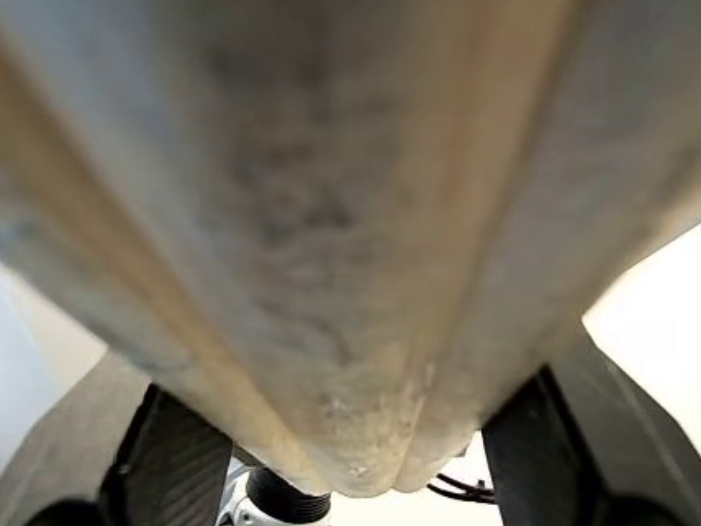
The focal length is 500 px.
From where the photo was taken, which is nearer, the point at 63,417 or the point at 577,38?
the point at 577,38

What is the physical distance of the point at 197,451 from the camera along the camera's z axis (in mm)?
74

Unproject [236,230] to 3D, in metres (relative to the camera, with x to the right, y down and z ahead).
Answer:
(-0.009, -0.003, 0.039)

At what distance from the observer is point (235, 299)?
4.7cm

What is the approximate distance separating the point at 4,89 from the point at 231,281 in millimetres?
21

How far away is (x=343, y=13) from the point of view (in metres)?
0.028

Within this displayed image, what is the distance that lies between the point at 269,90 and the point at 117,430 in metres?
0.049

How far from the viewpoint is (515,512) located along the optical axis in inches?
2.90

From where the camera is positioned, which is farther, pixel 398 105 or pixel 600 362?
pixel 600 362

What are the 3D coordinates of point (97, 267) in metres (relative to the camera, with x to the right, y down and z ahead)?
(-0.022, 0.000, 0.043)

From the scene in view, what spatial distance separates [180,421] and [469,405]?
40 millimetres

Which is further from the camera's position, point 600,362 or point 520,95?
point 600,362

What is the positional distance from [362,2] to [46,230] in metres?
0.030

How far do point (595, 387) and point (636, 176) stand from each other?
0.035m

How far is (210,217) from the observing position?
0.126 ft

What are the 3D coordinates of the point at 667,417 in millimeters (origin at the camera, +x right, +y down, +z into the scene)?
(39, 19, 61)

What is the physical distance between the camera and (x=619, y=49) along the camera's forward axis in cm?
3.0

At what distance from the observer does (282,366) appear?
58 millimetres

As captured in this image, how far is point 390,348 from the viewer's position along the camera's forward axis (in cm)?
5.4

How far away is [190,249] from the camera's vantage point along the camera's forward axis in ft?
0.138
